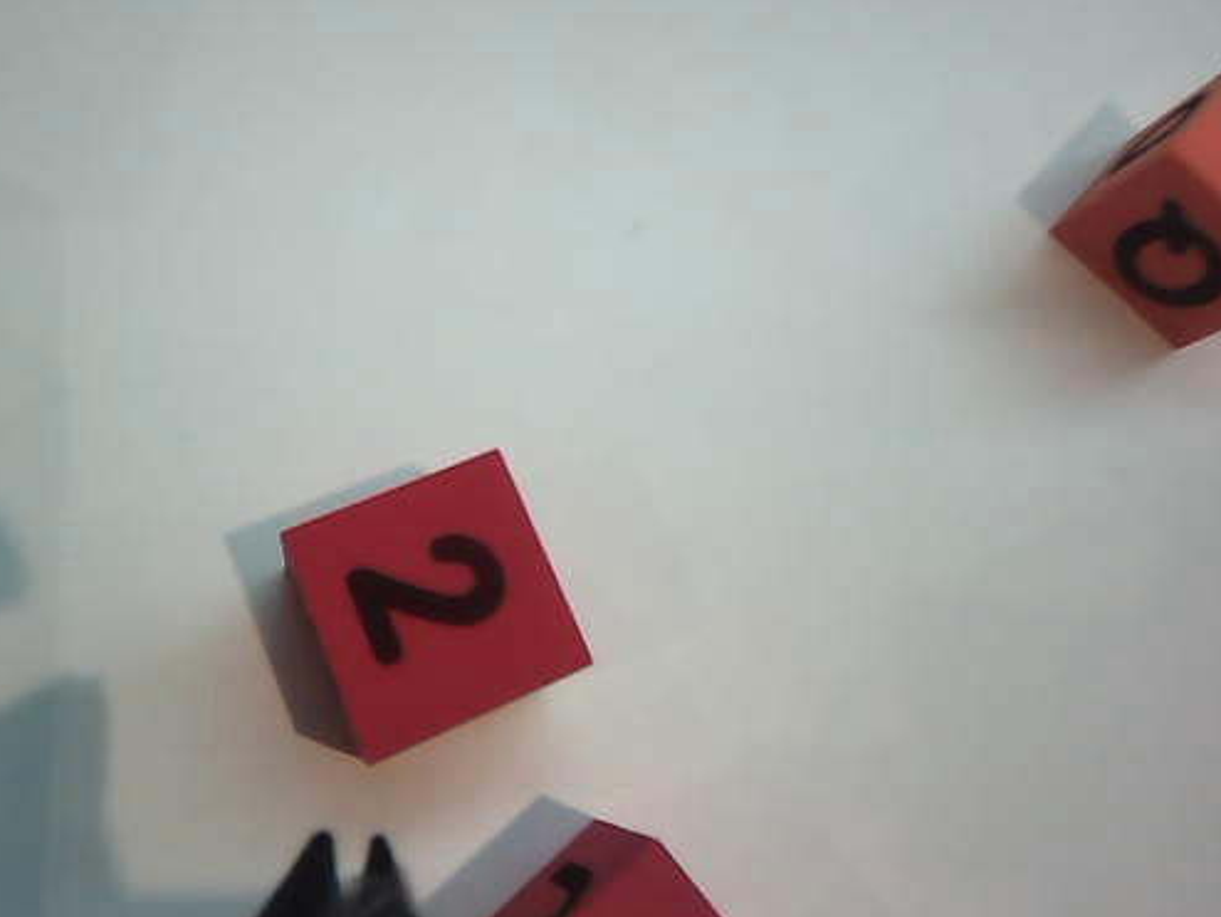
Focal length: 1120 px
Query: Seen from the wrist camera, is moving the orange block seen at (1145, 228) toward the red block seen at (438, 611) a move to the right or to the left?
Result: left
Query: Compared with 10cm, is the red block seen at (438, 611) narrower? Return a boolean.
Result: true
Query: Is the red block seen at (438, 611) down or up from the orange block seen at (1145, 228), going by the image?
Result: down
